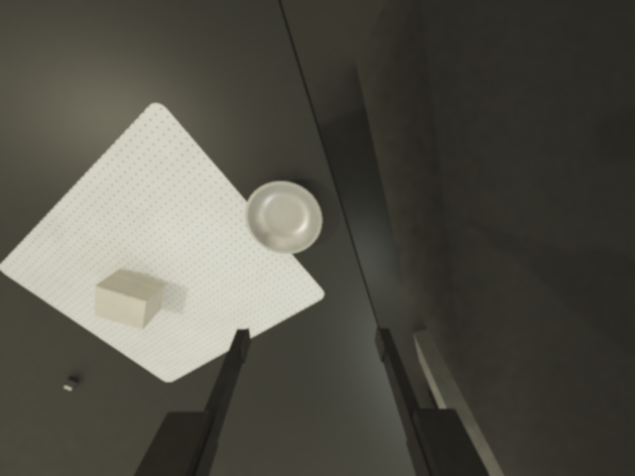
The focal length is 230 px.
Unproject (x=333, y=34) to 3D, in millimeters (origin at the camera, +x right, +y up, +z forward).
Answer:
(65, 810, 929)

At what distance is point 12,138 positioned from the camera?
9.70 inches

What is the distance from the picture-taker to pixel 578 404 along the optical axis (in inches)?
11.51

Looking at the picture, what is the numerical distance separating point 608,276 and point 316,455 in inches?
23.44

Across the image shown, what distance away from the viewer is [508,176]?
297mm

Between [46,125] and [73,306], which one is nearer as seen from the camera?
[46,125]

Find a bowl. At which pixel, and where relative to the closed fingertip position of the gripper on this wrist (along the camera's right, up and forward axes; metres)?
(283, 217), offset (-0.038, 0.080, 0.137)

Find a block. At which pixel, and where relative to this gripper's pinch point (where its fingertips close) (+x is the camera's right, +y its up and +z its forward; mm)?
[128,298], offset (-227, -18, 148)

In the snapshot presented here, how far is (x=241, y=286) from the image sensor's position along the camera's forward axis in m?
0.321

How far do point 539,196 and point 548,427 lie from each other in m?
0.387

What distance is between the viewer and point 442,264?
644 mm

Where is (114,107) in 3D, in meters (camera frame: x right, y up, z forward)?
(-0.202, 0.130, 0.232)

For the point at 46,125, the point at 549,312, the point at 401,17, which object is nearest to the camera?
the point at 46,125

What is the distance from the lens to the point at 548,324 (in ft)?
1.000

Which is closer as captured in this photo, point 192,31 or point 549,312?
point 192,31

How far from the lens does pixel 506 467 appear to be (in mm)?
612

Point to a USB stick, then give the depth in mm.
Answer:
(70,383), 408 mm

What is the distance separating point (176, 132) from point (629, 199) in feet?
1.302

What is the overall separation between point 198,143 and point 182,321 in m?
0.261

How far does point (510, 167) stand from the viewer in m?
0.289
